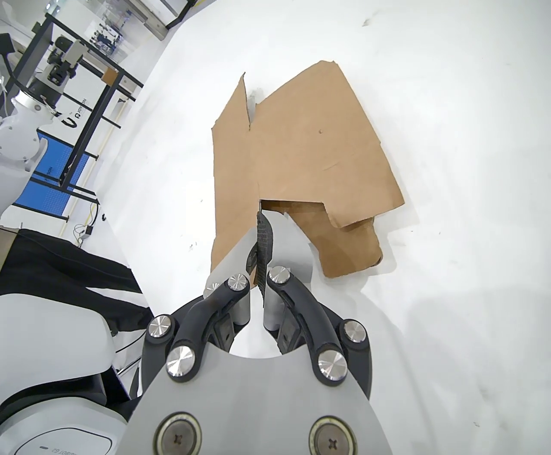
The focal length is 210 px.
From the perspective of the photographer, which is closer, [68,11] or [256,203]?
[256,203]

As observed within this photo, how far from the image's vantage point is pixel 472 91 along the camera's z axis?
11.2cm

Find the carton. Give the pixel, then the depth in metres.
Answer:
(310,146), 0.164 metres

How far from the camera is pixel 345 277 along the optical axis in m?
0.125

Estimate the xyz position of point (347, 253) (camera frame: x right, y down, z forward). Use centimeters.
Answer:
(5.0, 1.9, 12.7)

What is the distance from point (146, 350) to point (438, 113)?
18.8 cm

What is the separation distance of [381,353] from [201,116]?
1.152 ft

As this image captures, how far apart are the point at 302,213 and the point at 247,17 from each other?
39.0 cm

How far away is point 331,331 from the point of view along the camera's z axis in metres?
0.067

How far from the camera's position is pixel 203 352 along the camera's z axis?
64 mm

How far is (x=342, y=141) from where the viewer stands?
14.9 centimetres

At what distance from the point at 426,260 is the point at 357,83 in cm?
14.5

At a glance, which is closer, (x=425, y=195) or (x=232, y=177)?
(x=425, y=195)

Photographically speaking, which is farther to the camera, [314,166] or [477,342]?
[314,166]

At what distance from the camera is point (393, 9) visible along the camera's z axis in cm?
16.6

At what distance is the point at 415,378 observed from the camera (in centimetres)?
9.2

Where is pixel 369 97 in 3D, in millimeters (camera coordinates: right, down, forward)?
(80, -95, 154)

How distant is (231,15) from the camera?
0.381m
